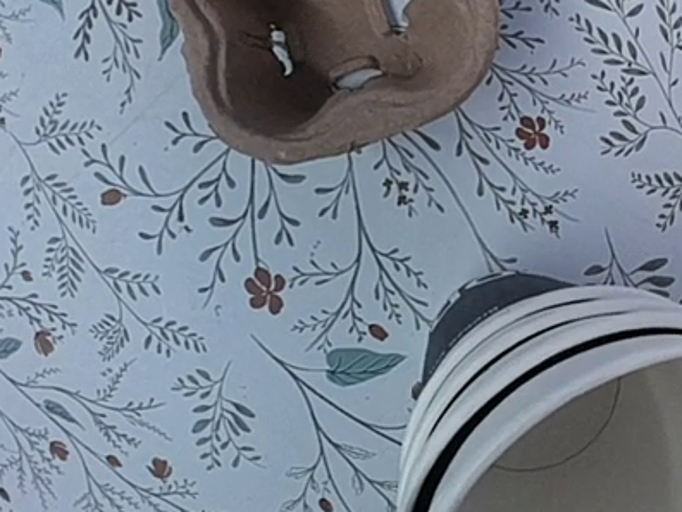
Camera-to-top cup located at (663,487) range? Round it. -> Approximately 13 cm.
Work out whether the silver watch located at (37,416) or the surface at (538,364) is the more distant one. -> Silver watch not found.
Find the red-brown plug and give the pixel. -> Red-brown plug not found.
